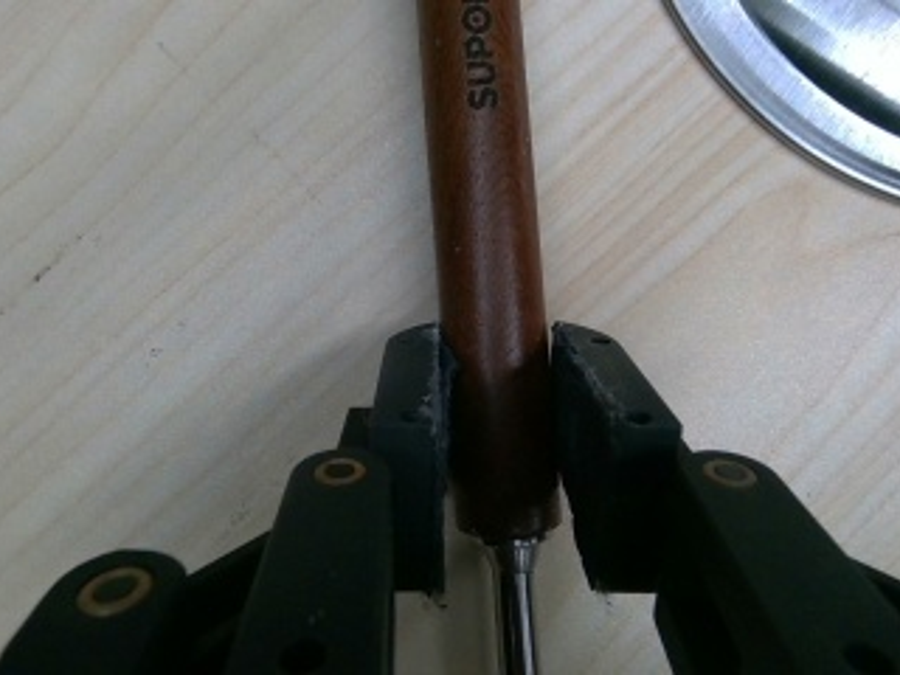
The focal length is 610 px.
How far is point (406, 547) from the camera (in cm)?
7.5
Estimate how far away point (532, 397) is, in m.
0.088
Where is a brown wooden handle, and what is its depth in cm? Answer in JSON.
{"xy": [471, 29], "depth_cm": 8.8}
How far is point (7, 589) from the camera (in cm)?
11.3
